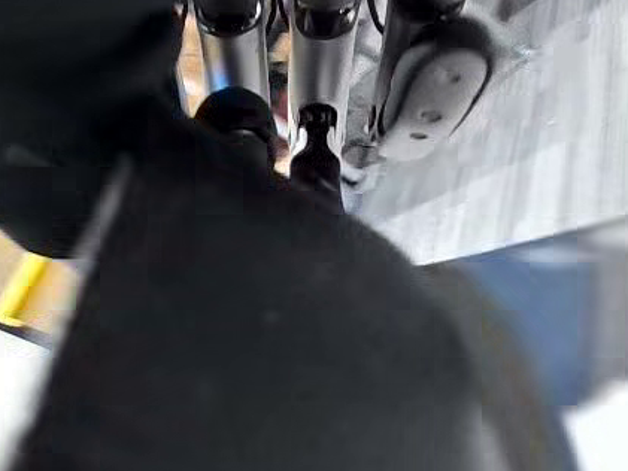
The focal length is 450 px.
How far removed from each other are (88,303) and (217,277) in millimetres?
18

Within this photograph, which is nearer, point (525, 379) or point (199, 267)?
point (199, 267)

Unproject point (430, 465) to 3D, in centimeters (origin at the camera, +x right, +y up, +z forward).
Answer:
(1.8, -3.6, 7.4)

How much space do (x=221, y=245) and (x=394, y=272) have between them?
0.116 feet

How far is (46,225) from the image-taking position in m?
0.07

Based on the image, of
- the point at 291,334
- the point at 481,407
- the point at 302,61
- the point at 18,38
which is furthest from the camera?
the point at 302,61

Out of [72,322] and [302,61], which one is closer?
[72,322]

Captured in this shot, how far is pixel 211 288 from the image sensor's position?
0.06 m

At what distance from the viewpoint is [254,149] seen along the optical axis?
0.09m

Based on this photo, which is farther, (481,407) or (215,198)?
(481,407)

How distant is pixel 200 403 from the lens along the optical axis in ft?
0.18

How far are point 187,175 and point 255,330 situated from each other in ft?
0.08

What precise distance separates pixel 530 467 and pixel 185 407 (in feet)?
0.24

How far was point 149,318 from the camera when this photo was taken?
0.180 feet

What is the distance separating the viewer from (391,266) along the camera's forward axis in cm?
8.6

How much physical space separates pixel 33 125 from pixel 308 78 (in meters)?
0.08

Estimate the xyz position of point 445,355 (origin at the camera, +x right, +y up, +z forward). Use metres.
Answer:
(0.024, -0.022, 0.086)

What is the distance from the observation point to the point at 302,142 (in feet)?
0.43

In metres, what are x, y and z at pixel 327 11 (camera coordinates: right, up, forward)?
(0.003, 0.048, 0.094)

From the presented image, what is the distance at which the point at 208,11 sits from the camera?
0.10 metres

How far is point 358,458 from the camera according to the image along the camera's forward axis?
0.219ft

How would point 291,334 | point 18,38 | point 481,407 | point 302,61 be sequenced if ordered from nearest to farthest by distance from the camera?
point 18,38, point 291,334, point 481,407, point 302,61
